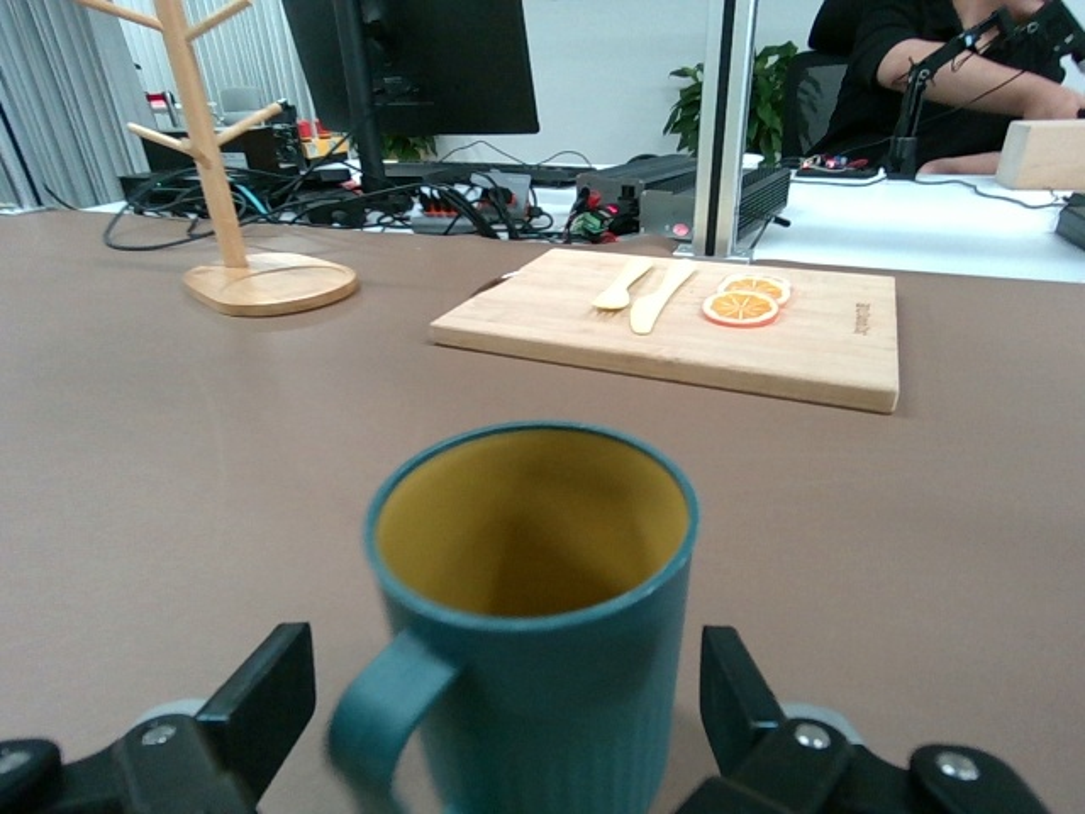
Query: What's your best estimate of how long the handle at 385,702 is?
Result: approx. 30 millimetres
